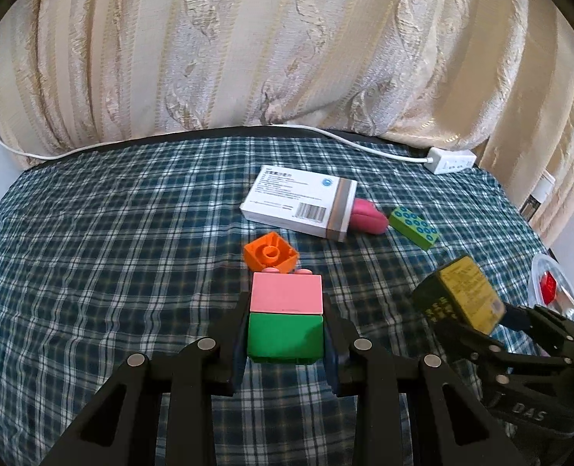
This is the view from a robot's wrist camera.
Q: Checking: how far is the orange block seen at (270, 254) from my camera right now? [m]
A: 0.191 meters
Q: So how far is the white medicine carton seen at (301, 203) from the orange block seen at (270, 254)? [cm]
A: 6.0 centimeters
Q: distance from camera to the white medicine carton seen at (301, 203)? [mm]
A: 220 millimeters
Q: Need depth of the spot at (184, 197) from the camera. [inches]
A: 10.1 inches
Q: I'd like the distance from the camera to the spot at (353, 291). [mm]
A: 193 millimeters
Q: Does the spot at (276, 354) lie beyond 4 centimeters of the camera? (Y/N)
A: Y
